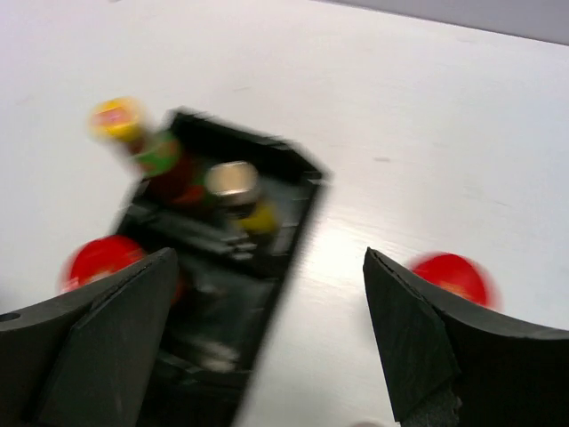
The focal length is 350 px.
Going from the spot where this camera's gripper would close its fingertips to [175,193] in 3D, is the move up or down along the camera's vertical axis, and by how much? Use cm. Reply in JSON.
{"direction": "up", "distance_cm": 4.2}

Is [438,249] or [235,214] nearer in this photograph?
[235,214]

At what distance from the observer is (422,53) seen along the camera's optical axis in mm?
453

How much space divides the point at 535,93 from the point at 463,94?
8.5 cm

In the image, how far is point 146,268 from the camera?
0.386 feet

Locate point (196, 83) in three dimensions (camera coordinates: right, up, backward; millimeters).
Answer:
(-122, 186, -476)

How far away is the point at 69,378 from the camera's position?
0.251 ft

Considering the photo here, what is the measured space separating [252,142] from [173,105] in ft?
0.58

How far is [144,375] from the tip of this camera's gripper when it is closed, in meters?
0.06

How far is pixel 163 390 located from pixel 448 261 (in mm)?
267

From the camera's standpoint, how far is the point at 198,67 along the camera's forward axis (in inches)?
18.98

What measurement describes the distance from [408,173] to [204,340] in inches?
11.97

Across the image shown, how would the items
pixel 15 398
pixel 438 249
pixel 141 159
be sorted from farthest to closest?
1. pixel 438 249
2. pixel 141 159
3. pixel 15 398

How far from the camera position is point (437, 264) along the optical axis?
0.830ft

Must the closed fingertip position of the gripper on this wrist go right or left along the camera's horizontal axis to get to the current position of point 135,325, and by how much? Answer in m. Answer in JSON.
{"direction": "left", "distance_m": 0.041}

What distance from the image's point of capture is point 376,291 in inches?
5.14

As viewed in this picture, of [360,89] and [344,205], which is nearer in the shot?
[344,205]

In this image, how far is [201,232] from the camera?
1.153ft

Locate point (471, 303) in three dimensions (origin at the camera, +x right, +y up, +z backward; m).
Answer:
(0.049, -0.022, -0.090)

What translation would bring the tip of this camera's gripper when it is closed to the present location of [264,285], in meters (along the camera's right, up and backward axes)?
(-0.016, -0.056, -0.232)

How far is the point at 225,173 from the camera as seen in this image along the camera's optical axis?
0.891 feet

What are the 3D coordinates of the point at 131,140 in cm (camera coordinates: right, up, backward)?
(-12.0, 6.0, -26.9)

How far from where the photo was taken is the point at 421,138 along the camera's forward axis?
1.390ft

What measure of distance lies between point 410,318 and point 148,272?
0.280 feet

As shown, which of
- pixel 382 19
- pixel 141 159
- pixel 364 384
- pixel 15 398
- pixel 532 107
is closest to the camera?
pixel 15 398

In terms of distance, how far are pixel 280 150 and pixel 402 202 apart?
15.7 cm

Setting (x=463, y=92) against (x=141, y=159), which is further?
(x=463, y=92)
